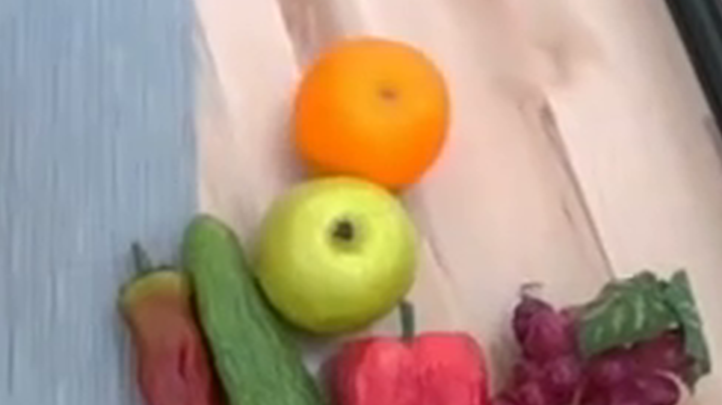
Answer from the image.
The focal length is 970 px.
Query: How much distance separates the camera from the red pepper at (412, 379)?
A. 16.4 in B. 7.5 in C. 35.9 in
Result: A. 16.4 in
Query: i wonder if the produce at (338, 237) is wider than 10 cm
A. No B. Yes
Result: A. No
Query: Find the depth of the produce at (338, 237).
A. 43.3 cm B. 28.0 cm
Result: A. 43.3 cm
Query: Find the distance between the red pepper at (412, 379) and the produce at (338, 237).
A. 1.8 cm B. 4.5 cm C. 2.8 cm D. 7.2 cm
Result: D. 7.2 cm
